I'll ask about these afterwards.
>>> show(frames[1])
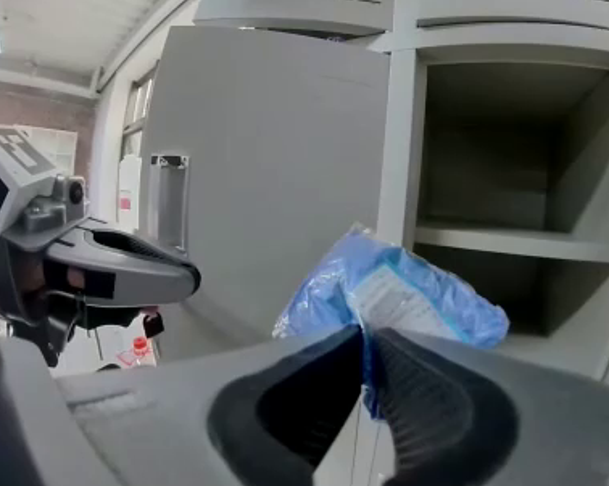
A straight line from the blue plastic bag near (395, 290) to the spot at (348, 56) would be 25.4 cm long.
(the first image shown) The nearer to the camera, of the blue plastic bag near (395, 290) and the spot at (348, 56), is the blue plastic bag near (395, 290).
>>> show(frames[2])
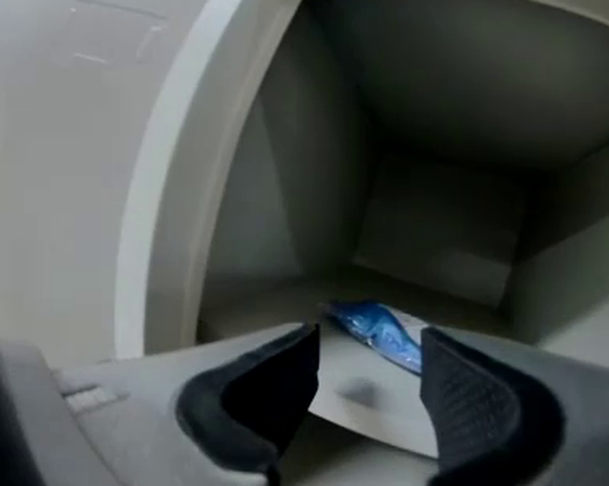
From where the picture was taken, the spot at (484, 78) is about 12.5 cm away.
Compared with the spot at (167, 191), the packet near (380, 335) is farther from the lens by 6.1 cm.
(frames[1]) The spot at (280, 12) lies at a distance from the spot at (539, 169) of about 63.8 cm.
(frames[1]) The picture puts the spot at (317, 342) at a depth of 9.3 cm.
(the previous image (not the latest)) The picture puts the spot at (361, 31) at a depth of 22.6 cm.
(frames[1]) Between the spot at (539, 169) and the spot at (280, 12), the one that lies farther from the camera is the spot at (539, 169).
